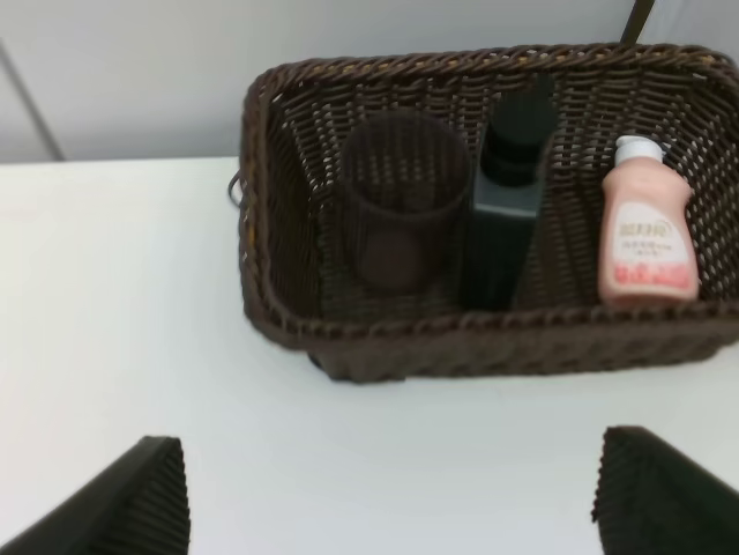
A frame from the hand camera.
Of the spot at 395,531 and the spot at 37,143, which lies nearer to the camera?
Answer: the spot at 395,531
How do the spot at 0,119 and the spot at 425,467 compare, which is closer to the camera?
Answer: the spot at 425,467
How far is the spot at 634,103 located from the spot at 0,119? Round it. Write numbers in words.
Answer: forty-three centimetres
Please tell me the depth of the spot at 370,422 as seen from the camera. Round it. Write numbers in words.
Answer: forty centimetres
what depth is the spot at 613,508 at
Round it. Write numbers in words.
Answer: twelve centimetres
